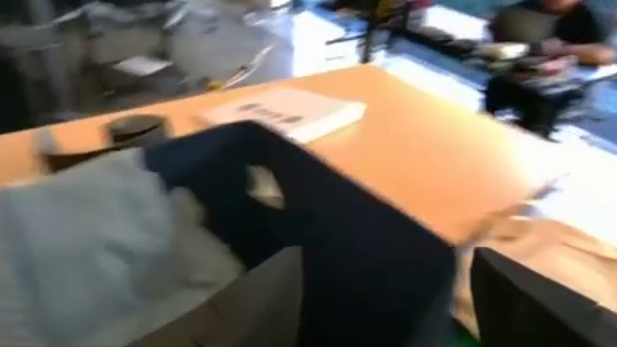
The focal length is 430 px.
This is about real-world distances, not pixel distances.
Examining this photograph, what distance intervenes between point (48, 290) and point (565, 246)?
2.170ft

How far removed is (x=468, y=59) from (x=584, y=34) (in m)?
0.650

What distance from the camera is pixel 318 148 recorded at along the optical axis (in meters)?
0.989

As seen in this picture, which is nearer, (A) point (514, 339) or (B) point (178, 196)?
(A) point (514, 339)

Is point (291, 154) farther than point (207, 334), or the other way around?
point (291, 154)

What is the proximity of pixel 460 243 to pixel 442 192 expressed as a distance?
0.506 ft

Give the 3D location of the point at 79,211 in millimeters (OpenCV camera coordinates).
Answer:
(-190, 32, 369)

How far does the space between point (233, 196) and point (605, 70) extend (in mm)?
2205

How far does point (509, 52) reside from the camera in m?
1.958

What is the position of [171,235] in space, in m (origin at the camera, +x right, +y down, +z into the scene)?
(-0.137, 0.063, 0.441)

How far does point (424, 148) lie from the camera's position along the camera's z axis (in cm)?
103.9

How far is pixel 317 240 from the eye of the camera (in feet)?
1.454

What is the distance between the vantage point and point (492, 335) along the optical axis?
86mm

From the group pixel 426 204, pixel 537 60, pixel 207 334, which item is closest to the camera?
pixel 207 334

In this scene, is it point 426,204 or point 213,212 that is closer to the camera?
point 213,212

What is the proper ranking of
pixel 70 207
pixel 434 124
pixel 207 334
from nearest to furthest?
pixel 207 334, pixel 70 207, pixel 434 124

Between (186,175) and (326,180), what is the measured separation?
0.146 m

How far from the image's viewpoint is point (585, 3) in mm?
2126

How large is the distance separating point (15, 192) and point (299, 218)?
244 mm

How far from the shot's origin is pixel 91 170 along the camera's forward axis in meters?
0.379

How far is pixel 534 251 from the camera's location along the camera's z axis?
630mm

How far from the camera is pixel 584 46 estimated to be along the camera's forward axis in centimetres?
208.4

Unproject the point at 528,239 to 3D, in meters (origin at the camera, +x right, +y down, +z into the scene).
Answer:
(0.350, 0.105, 0.661)
